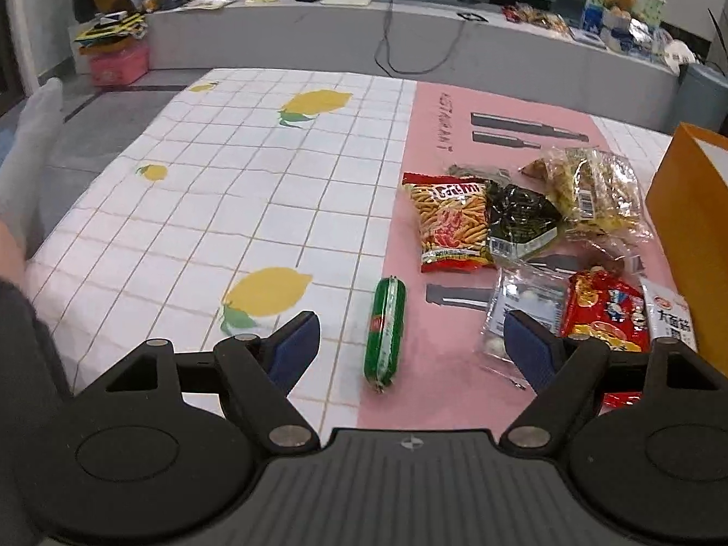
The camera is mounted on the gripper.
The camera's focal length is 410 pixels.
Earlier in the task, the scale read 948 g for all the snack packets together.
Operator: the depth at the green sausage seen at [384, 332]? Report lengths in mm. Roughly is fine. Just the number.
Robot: 257
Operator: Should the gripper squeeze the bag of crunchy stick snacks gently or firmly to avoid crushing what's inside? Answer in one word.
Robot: Gently
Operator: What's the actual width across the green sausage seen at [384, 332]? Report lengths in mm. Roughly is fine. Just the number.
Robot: 22
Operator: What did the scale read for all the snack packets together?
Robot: The scale read 948 g for all the snack packets together.
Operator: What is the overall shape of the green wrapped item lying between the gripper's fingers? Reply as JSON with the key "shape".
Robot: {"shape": "cylinder"}
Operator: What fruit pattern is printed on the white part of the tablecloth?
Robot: The white part of the tablecloth is printed with yellow lemons.
